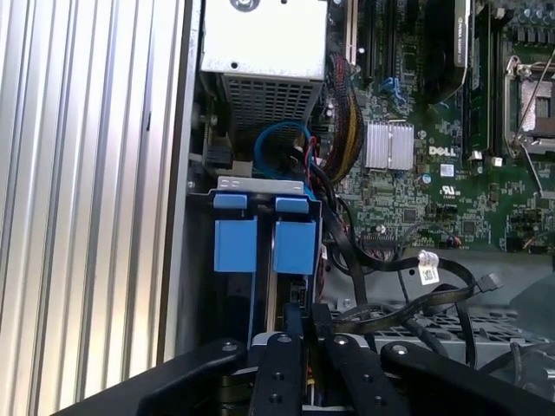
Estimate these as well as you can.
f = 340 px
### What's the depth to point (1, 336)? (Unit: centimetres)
31.3 cm

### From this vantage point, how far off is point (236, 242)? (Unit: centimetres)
17.3 cm

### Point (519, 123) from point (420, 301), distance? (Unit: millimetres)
248 mm

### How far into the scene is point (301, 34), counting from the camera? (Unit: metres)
0.173 m

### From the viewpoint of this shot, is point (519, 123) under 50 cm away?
Yes

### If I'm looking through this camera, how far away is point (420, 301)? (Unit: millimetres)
187 mm

